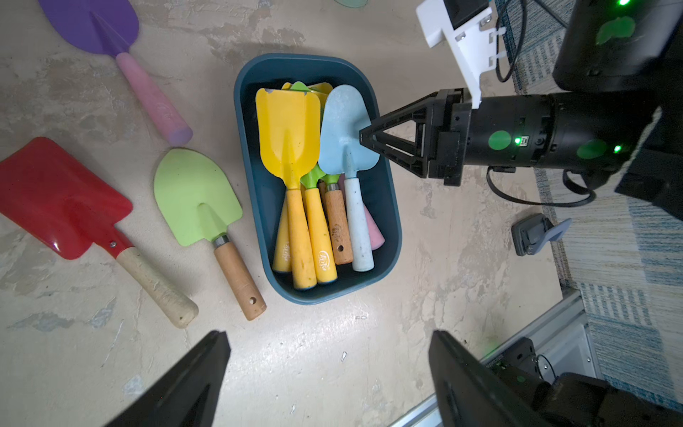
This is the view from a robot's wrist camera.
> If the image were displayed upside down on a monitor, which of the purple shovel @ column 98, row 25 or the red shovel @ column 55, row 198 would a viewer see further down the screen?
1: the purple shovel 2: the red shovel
1
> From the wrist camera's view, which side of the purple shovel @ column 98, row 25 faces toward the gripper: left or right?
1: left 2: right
2
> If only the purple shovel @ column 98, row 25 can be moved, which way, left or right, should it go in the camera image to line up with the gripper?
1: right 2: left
1
